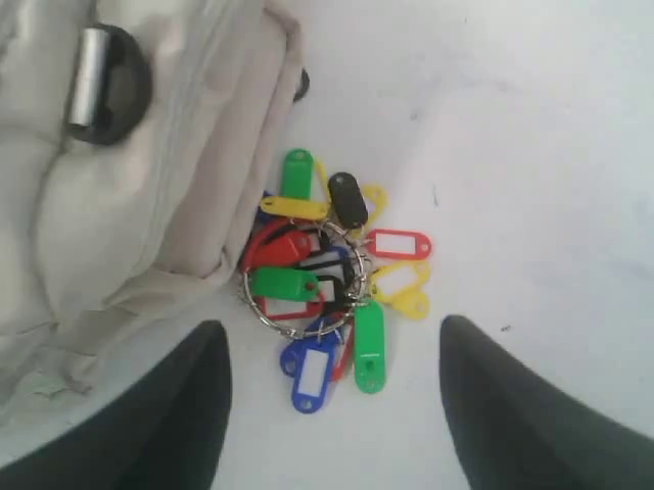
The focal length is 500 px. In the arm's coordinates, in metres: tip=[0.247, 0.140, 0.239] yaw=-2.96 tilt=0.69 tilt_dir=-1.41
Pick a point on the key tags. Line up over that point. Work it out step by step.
Key tags: at (327, 277)
Where the gripper would land: (316, 385)
Error right in the image: about 0.007 m
Error up in the image: about 0.072 m
Image right, in the arm's axes = (cos(yaw), sin(yaw)) = (cos(-2.96), sin(-2.96)) = (-0.984, -0.181)
Image up, in the arm's axes = (-sin(yaw), cos(yaw)) = (0.181, -0.984)
Move = error right * image right + error up * image up = 0.007 * (-0.984, -0.181) + 0.072 * (0.181, -0.984) = (0.006, -0.072) m
New position = tip + move = (0.247, 0.140) + (0.006, -0.072) = (0.253, 0.068) m
Distance to move = sqrt(0.006^2 + (-0.072)^2) = 0.072 m
Lined up to begin with (within 0.02 m)? 0.072 >= 0.02, so no
